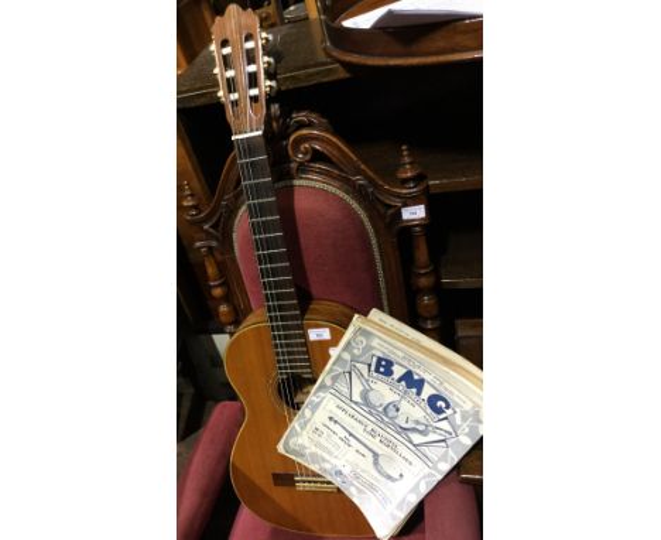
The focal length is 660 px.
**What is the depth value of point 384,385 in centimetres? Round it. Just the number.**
121

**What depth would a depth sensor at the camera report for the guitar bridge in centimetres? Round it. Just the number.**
135

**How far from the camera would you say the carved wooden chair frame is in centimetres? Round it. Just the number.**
119

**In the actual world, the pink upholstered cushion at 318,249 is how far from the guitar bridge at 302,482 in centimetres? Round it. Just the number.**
48

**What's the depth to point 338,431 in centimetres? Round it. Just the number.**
126

